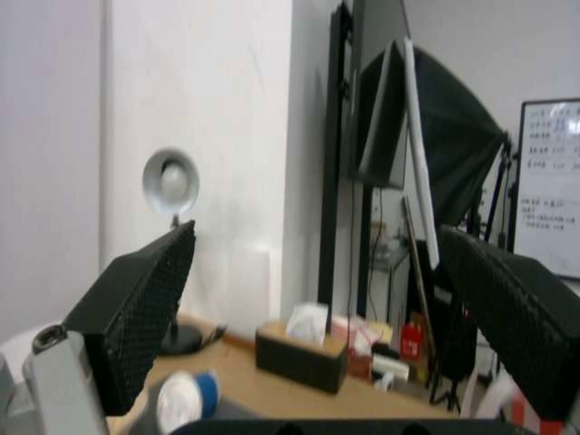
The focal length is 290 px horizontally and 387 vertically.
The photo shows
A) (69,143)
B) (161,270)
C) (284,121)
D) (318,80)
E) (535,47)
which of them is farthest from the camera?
(535,47)

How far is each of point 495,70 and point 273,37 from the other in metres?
2.20

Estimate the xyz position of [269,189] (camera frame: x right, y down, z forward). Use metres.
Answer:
(-0.065, -0.064, 0.888)

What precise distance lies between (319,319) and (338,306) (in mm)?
450

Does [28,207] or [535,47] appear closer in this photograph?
[28,207]

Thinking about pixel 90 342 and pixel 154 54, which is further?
pixel 154 54

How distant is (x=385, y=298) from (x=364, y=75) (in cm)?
133.8

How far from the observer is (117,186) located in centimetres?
125.3

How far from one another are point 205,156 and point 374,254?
1212mm

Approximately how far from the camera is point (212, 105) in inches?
38.72

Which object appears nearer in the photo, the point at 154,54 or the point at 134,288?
the point at 134,288

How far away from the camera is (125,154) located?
121.7 centimetres

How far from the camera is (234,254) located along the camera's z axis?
896mm

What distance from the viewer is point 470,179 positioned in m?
1.20

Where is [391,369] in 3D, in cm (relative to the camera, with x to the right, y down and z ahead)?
(38.9, 44.0, 114.1)

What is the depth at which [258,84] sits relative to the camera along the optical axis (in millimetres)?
894

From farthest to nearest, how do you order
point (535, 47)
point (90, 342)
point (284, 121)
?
point (535, 47)
point (284, 121)
point (90, 342)

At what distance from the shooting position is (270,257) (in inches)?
35.15

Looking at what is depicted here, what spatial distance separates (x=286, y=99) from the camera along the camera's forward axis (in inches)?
33.38

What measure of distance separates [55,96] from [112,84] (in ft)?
0.69

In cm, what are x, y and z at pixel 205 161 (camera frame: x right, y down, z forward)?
(-29.2, -14.6, 100.9)

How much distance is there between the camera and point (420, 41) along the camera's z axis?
2527 mm

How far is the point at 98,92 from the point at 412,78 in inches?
49.34
